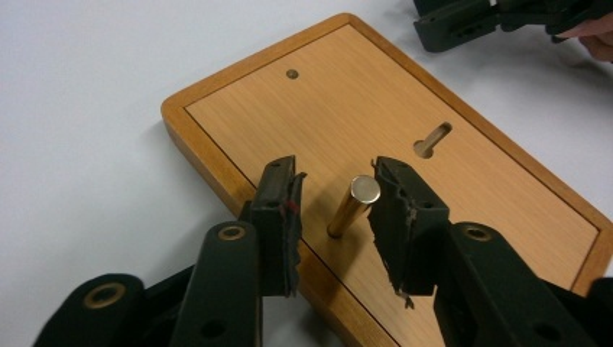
What's the camera's distance to the point at (23, 162)? (in inches) Format: JSON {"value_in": 5.1}
Can you see the brass peg? Format: JSON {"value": true}
From the camera's point of view, which is nearer: the point at (127, 140) or the point at (129, 45)? Format: JSON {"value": "point at (127, 140)"}
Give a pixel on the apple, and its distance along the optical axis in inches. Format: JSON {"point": null, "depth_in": null}
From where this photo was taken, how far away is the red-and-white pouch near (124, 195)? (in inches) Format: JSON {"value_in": null}
